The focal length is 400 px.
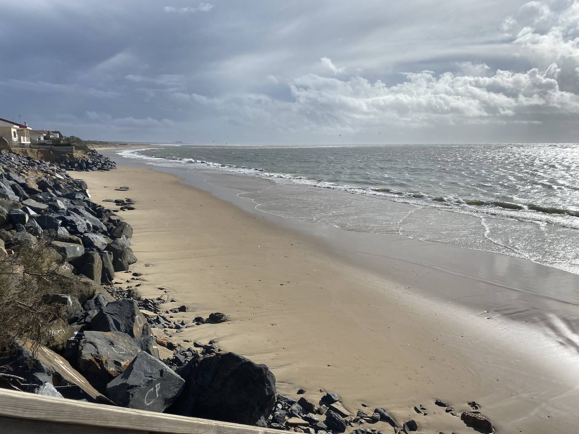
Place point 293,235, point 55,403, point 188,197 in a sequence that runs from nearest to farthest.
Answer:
point 55,403
point 293,235
point 188,197

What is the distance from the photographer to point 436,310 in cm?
726

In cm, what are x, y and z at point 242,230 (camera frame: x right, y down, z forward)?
(-155, 44, 1316)

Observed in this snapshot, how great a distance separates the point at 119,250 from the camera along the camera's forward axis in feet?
26.7

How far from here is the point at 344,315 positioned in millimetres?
6875

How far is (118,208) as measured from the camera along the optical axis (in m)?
15.7

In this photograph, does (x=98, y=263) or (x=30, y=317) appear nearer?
(x=30, y=317)

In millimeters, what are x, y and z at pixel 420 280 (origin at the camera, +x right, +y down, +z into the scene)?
(2907, 1404, 8945)

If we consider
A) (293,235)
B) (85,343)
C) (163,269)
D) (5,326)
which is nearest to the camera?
(5,326)

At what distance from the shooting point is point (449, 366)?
213 inches

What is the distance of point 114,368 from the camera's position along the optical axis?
3.54 m

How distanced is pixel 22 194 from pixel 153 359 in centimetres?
1129

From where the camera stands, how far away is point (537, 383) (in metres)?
5.11

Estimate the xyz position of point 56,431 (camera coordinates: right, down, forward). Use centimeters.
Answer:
(-90, 83, 155)

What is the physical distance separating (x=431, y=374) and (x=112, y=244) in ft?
20.8

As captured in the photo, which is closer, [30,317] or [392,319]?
[30,317]

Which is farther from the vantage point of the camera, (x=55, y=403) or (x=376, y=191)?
(x=376, y=191)

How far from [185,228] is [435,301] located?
26.5 ft

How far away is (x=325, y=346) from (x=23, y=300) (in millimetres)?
3759

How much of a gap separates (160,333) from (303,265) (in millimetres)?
4652

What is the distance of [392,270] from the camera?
9.54 meters

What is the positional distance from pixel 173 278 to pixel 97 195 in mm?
13640

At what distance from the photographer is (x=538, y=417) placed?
14.7 feet
